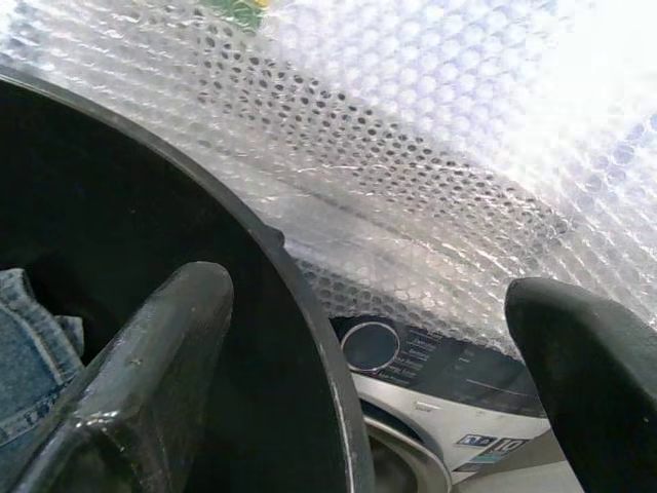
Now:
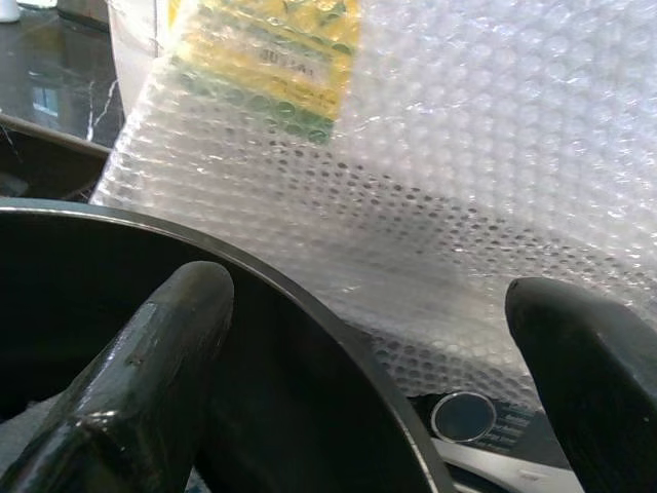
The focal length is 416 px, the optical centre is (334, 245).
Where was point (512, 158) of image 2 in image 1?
[433, 71]
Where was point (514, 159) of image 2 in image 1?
[434, 72]
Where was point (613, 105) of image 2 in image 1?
[528, 24]
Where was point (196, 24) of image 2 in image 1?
out of view
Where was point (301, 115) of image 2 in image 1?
out of view
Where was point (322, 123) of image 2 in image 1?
[251, 9]
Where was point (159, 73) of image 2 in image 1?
out of view
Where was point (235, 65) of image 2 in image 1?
out of view
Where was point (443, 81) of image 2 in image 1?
out of view
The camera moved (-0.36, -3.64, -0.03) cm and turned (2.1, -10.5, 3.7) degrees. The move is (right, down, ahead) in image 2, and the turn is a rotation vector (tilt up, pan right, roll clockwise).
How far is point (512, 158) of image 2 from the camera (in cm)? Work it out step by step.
In image 1: (433, 71)
Lens distortion: small
Without the rotation = (433, 71) rotated by (-2.1, 10.5, -3.7) degrees = (504, 70)
Shift in y = 70 - 158 = -88 px
Pixels from centre = 70 - 245 = -175 px
Depth = (focal length × move down - pixels from centre × move ahead) / shift = (416 × (-3.64) - (-175) × (-0.03)) / (-88) = (-1514.24 - 5.25) / (-88) = -1519.49 / (-88) = 17.3 cm
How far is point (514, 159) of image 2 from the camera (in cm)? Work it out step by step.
In image 1: (434, 72)
Lens distortion: small
Without the rotation = (434, 72) rotated by (-2.1, 10.5, -3.7) degrees = (505, 71)
Shift in y = 71 - 159 = -88 px
Pixels from centre = 71 - 245 = -174 px
Depth = (focal length × move down - pixels from centre × move ahead) / shift = (416 × (-3.64) - (-174) × (-0.03)) / (-88) = (-1514.24 - 5.22) / (-88) = -1519.46 / (-88) = 17.3 cm
